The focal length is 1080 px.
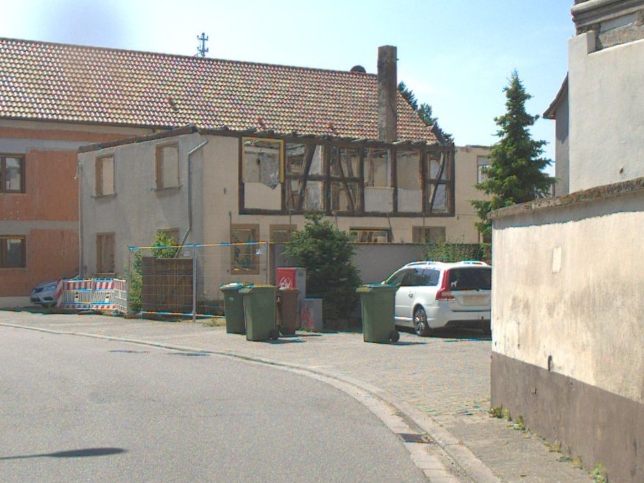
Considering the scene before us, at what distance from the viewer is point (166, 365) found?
1639cm

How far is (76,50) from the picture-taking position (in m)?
46.1

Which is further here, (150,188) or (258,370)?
(150,188)

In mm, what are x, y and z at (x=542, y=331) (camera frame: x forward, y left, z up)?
(9319, -1889, -738)

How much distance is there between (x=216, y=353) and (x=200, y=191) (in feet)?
41.7

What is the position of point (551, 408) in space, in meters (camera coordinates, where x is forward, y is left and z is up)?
(9.01, -1.91, -1.33)

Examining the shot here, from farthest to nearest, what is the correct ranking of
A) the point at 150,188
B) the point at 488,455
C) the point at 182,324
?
the point at 150,188, the point at 182,324, the point at 488,455

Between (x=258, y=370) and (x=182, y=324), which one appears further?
(x=182, y=324)

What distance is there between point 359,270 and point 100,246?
14.4m

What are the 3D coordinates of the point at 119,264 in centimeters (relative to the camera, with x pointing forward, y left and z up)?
(3569, 677, -74)

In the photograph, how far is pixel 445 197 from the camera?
38.2m

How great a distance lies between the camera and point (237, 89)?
4841 cm

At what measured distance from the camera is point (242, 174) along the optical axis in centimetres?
3252

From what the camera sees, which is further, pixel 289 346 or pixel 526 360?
pixel 289 346

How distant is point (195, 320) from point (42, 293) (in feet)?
38.6

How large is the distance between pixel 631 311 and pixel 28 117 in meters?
36.4

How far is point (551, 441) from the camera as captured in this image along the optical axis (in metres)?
8.98

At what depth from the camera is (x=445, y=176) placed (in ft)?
142

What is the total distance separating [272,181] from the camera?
121 ft

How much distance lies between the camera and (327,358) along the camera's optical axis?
1794 centimetres

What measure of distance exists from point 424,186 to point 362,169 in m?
2.95

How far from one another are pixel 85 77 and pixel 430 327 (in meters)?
26.4

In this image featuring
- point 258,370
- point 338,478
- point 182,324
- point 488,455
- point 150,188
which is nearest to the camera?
point 338,478
